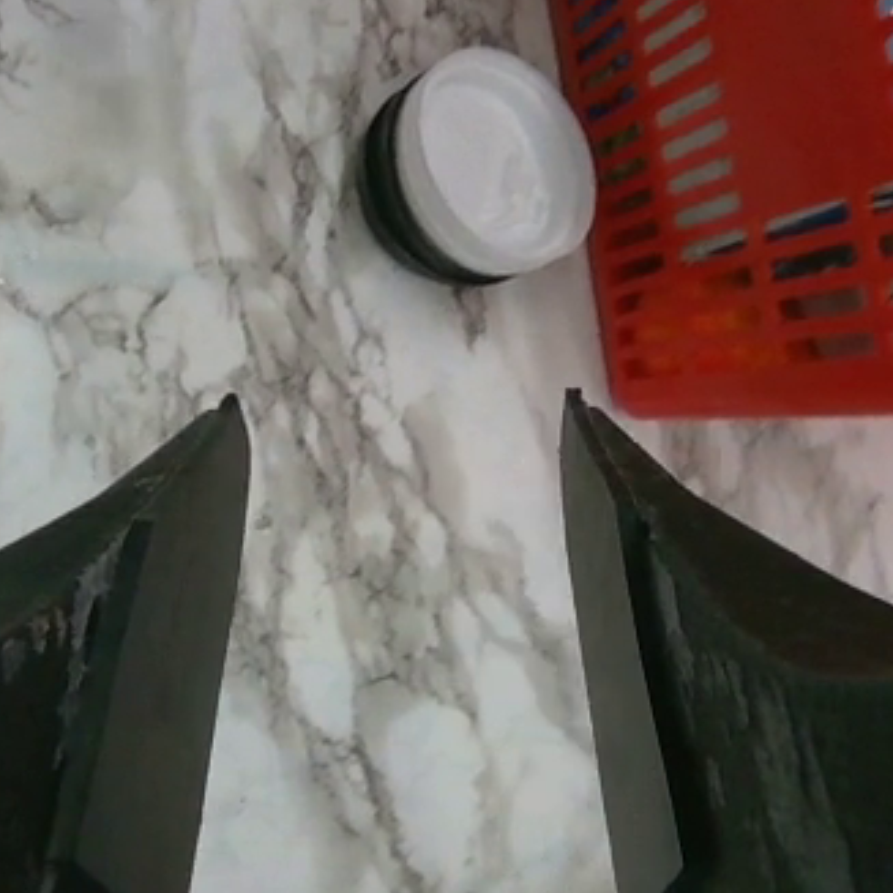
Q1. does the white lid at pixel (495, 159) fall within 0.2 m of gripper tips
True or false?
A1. False.

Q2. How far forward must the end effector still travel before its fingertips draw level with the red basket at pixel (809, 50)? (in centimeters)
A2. 22 cm.

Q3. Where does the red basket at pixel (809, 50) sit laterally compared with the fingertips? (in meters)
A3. 0.13 m right.

